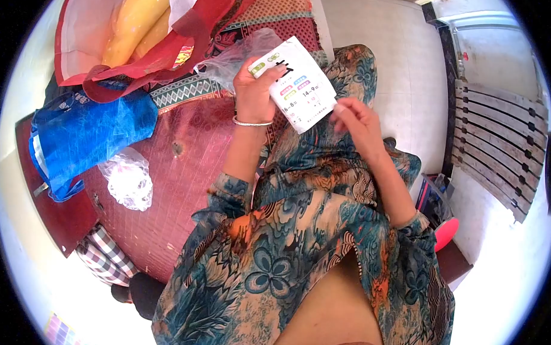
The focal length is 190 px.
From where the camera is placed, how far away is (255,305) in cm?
13.2

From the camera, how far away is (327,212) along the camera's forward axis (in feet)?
0.753

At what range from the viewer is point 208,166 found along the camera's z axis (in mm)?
497

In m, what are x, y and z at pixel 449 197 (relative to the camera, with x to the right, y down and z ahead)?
(1.182, 0.166, 0.824)

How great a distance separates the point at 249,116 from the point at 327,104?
0.420 feet

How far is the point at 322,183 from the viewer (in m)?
0.282

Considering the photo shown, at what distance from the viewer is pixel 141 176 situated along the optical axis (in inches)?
18.94

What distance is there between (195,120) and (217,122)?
6.8 centimetres

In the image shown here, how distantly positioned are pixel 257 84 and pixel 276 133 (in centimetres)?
19.3

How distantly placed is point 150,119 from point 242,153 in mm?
353

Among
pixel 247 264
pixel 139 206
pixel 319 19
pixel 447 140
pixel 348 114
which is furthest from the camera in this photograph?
pixel 447 140

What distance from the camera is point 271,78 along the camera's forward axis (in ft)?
0.805

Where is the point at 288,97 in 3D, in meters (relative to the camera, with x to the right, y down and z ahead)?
(0.021, -0.118, 0.275)

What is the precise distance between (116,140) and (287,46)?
0.440 meters

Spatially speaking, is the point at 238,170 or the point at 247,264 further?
the point at 238,170

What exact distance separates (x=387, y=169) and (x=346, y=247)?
17.2 centimetres

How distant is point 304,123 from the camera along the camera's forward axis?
29.2 centimetres

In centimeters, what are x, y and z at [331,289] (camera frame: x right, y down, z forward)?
(5.5, 11.6, 15.1)

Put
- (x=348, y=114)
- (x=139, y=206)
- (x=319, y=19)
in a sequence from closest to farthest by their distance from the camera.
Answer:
(x=348, y=114) < (x=319, y=19) < (x=139, y=206)

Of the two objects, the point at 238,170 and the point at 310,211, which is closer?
the point at 310,211

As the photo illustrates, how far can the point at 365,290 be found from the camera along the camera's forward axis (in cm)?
13.3

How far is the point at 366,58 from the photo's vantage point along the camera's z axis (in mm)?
321

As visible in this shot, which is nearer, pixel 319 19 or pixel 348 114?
pixel 348 114
